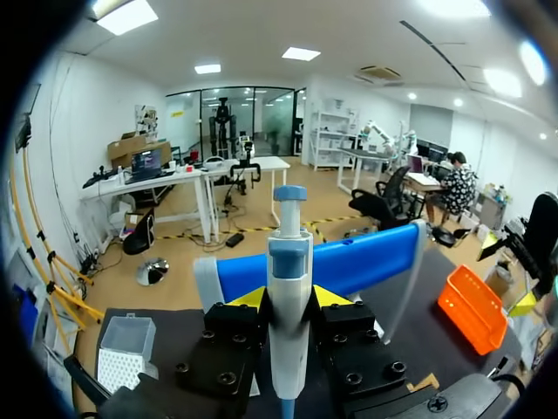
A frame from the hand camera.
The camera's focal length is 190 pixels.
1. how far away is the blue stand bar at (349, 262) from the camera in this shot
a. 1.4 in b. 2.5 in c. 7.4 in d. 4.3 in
c. 7.4 in
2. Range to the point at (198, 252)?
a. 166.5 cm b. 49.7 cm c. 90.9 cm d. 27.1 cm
a. 166.5 cm
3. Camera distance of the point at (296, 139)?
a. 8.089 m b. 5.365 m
b. 5.365 m
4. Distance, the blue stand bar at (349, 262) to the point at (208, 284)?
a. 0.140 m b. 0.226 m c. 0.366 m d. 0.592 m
a. 0.140 m
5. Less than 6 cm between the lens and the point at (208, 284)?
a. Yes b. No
b. No
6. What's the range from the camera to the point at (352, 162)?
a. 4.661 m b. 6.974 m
a. 4.661 m
